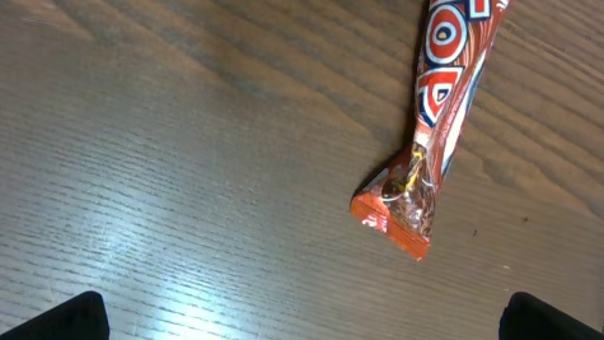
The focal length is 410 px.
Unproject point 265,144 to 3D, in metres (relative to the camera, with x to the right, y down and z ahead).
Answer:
(-0.021, -0.015, 0.241)

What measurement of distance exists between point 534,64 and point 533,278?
0.493 ft

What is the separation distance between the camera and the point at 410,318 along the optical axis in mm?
283

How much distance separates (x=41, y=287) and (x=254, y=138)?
149 mm

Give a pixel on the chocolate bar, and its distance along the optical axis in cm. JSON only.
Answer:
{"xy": [440, 80], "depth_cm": 21.7}

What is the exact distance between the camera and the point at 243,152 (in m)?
0.240

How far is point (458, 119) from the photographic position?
0.236m

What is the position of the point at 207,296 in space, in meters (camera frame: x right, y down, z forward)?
(-0.058, 0.077, 0.254)

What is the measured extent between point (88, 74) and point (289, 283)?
6.58 inches

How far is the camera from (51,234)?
0.756ft

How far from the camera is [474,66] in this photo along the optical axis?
225 millimetres

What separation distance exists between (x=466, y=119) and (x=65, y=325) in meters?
0.242

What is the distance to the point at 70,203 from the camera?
0.229m

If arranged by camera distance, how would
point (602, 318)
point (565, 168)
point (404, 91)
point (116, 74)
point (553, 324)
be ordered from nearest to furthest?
point (553, 324)
point (116, 74)
point (404, 91)
point (565, 168)
point (602, 318)

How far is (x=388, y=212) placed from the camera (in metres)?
0.240

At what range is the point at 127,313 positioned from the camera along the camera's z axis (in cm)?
24.7

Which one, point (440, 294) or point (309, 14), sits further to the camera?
point (440, 294)

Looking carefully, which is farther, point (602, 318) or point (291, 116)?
point (602, 318)
